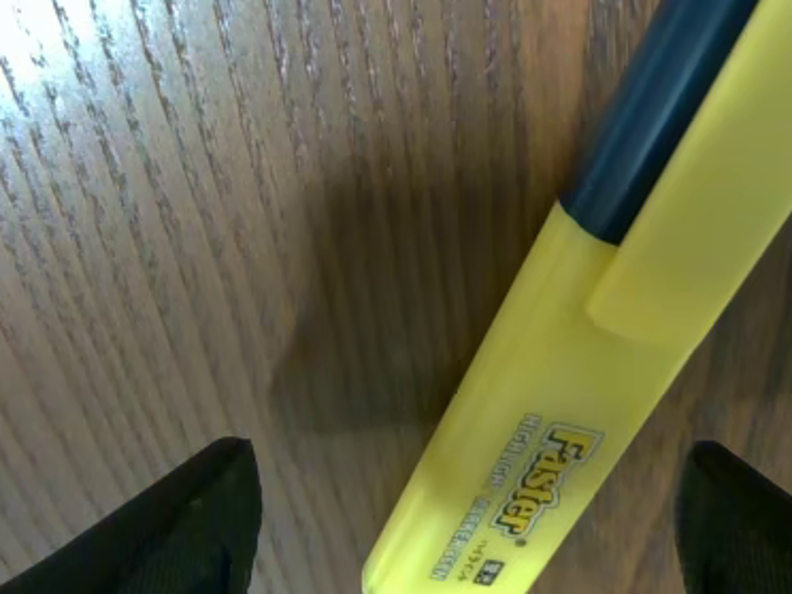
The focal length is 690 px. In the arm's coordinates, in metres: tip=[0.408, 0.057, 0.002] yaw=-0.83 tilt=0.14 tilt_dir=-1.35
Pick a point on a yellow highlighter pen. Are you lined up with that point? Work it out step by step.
Yellow highlighter pen: at (767, 50)
Where the gripper would land: (456, 477)
Gap right in the picture ≈ 0.029 m
Gap up in the picture ≈ 0.059 m
Picture right, in the arm's axes = (cos(yaw), sin(yaw)) = (cos(-0.83), sin(-0.83)) = (0.675, -0.738)
Picture up, in the arm's axes = (-sin(yaw), cos(yaw)) = (0.738, 0.675)
Move = gap right × picture right + gap up × picture up = 0.029 × (0.675, -0.738) + 0.059 × (0.738, 0.675) = (0.063, 0.018) m
Target = tip + move = (0.408, 0.057) + (0.063, 0.018) = (0.471, 0.075) m
Length of the move = √(0.063² + 0.018²) = 0.066 m
Lined up (within 0.02 m)? 0.066 ≥ 0.02, so no
